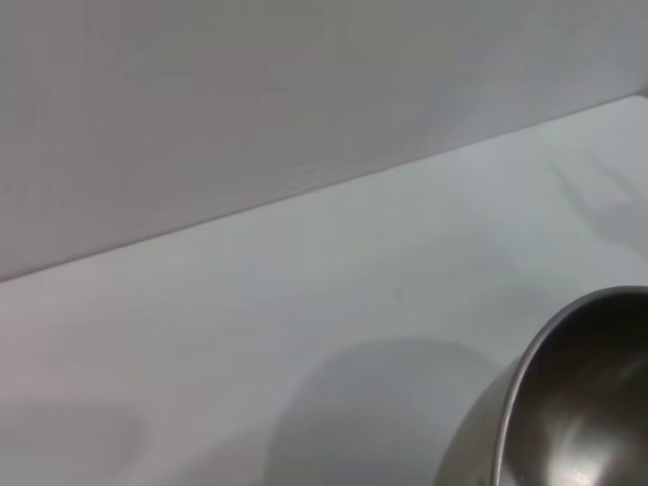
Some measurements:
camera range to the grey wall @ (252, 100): 35.6 cm
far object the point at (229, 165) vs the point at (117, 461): the point at (229, 165)
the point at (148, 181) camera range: 36.0 cm
